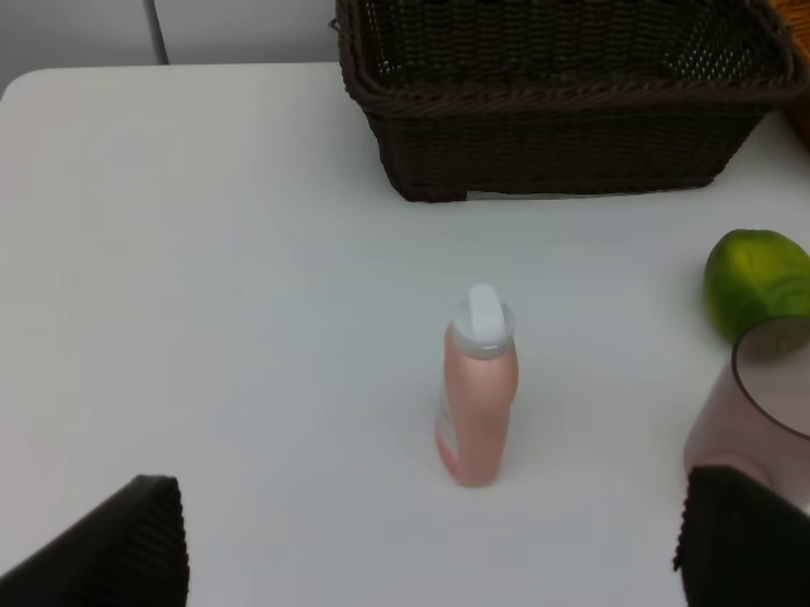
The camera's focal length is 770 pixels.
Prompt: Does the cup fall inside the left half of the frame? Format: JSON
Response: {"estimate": "no"}

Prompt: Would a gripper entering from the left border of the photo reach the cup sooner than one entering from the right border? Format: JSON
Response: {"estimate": "no"}

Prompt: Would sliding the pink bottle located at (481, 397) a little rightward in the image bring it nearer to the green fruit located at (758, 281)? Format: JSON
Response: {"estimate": "yes"}

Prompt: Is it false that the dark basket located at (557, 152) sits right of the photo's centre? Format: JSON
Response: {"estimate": "no"}

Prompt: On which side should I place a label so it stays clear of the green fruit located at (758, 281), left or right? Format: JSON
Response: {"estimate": "left"}

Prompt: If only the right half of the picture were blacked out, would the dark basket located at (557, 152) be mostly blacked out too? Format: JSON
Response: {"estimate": "yes"}

